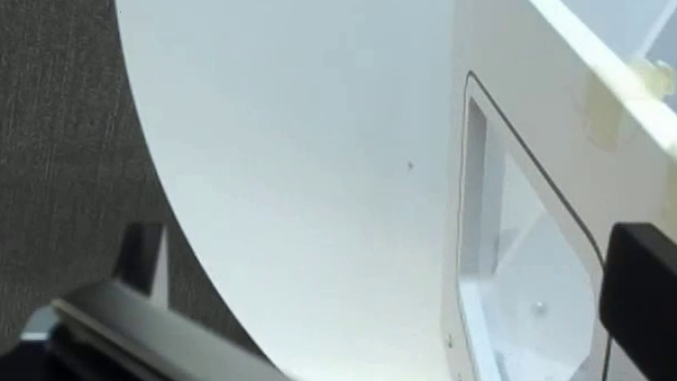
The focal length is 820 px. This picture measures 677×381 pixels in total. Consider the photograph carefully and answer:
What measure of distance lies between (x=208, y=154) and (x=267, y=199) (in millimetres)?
54

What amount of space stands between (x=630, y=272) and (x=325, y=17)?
379 mm

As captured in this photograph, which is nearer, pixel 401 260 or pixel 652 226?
pixel 652 226

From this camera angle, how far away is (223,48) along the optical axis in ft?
1.720

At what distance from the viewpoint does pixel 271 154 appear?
56.4 cm

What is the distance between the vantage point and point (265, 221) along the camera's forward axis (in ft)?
1.943

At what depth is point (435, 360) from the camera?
65.0cm

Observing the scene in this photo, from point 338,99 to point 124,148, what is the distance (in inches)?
40.01

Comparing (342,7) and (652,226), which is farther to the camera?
(342,7)

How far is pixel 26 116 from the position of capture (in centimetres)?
144.2

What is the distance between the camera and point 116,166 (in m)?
1.498

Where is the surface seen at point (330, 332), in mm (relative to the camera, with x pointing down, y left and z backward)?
(108, 8, -641)

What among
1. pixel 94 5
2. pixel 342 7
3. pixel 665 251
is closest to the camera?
pixel 665 251

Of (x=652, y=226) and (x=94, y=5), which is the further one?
(x=94, y=5)

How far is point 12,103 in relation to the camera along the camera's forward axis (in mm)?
1431

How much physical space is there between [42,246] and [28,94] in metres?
0.329

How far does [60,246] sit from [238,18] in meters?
1.197

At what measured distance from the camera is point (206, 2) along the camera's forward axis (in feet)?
1.667

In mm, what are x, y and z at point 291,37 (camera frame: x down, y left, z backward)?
(-98, 30, -521)

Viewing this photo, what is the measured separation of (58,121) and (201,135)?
0.991 metres

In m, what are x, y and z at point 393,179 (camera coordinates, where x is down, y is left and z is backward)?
(-0.008, -0.036, -0.574)

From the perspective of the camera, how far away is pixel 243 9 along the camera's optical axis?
51.1 cm

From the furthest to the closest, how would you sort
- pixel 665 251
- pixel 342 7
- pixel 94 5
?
pixel 94 5 → pixel 342 7 → pixel 665 251
